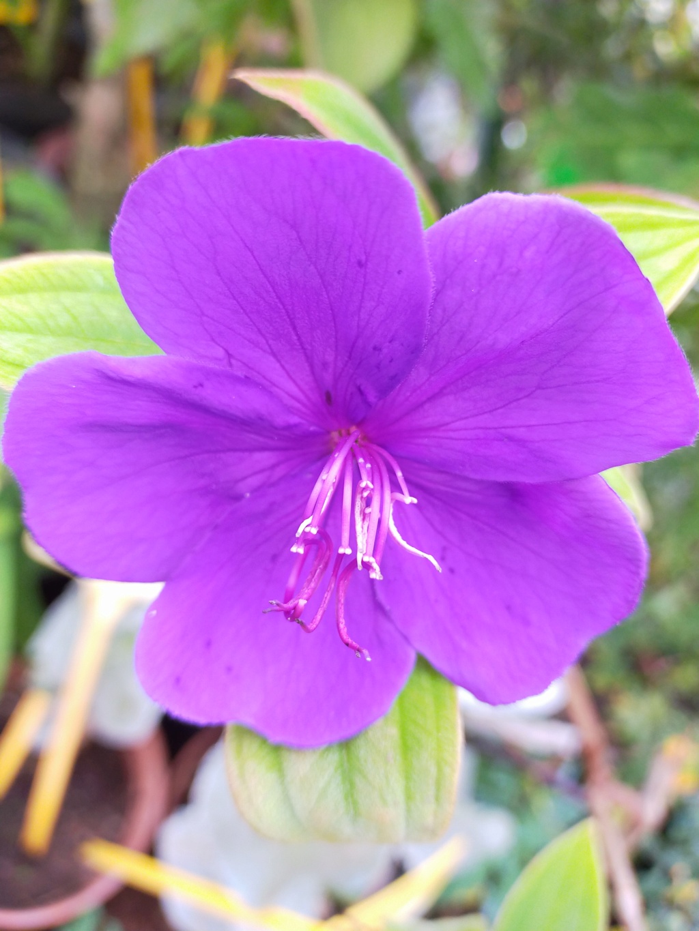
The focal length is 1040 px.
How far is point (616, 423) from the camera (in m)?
0.123
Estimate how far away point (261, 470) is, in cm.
14.2
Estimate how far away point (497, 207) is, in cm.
11.7
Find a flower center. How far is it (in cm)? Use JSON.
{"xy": [359, 515], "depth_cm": 13.7}
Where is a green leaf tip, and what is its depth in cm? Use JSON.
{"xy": [339, 119], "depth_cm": 15.6}
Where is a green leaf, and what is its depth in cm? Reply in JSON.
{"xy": [357, 775], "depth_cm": 15.2}
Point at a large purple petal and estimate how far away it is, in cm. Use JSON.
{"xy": [280, 267], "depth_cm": 12.1}
